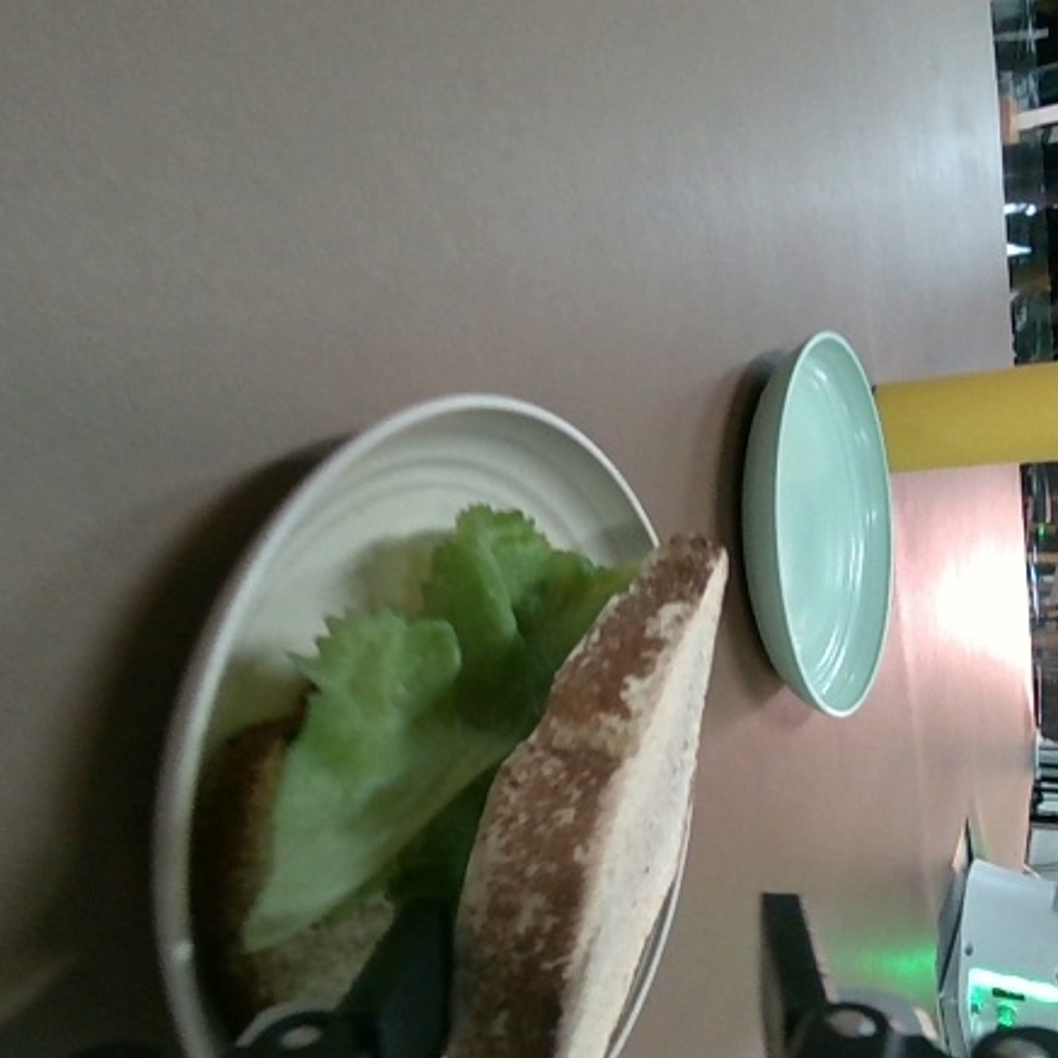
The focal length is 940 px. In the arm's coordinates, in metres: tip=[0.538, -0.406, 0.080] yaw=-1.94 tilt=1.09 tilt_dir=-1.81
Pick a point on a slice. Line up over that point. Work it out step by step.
Slice: pixel (577, 853)
Spot straight below the gripper: (608, 941)
Gap right in the picture ~ -0.020 m
Gap up in the picture ~ 0.021 m
Picture right, in the arm's axes = (cos(yaw), sin(yaw)) = (cos(-1.94), sin(-1.94)) = (-0.361, -0.933)
Picture up, in the arm's axes = (-sin(yaw), cos(yaw)) = (0.933, -0.361)
Move = gap right * picture right + gap up * picture up = -0.020 * (-0.361, -0.933) + 0.021 * (0.933, -0.361) = (0.027, 0.011) m
New position = tip + move = (0.538, -0.406) + (0.027, 0.011) = (0.565, -0.395) m
Distance to move = sqrt(0.027**2 + 0.011**2) = 0.029 m
Lined up to begin with (within 0.02 m)? 0.029 >= 0.02, so no
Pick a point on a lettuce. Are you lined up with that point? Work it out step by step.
Lettuce: pixel (422, 703)
Spot straight below the gripper: (608, 941)
Gap right in the picture ~ 0.006 m (as if seen from straight overhead; perspective puts the point's pixel left of the landing spot)
Gap up in the picture ~ 0.040 m
Picture right, in the arm's axes = (cos(yaw), sin(yaw)) = (cos(-1.94), sin(-1.94)) = (-0.361, -0.933)
Picture up, in the arm's axes = (-sin(yaw), cos(yaw)) = (0.933, -0.361)
Move = gap right * picture right + gap up * picture up = 0.006 * (-0.361, -0.933) + 0.040 * (0.933, -0.361) = (0.035, -0.020) m
New position = tip + move = (0.538, -0.406) + (0.035, -0.020) = (0.573, -0.426) m
Distance to move = sqrt(0.035**2 + (-0.020)**2) = 0.040 m
Lined up (within 0.02 m)? 0.040 >= 0.02, so no
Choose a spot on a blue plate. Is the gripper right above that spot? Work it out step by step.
Blue plate: pixel (814, 485)
Spot straight below the gripper: (608, 941)
Gap right in the picture ~ 0.364 m
Gap up in the picture ~ 0.126 m
Picture right, in the arm's axes = (cos(yaw), sin(yaw)) = (cos(-1.94), sin(-1.94)) = (-0.361, -0.933)
Picture up, in the arm's axes = (-sin(yaw), cos(yaw)) = (0.933, -0.361)
Move = gap right * picture right + gap up * picture up = 0.364 * (-0.361, -0.933) + 0.126 * (0.933, -0.361) = (-0.014, -0.385) m
New position = tip + move = (0.538, -0.406) + (-0.014, -0.385) = (0.524, -0.791) m
Distance to move = sqrt((-0.014)**2 + (-0.385)**2) = 0.385 m
Lined up (within 0.02 m)? 0.385 >= 0.02, so no
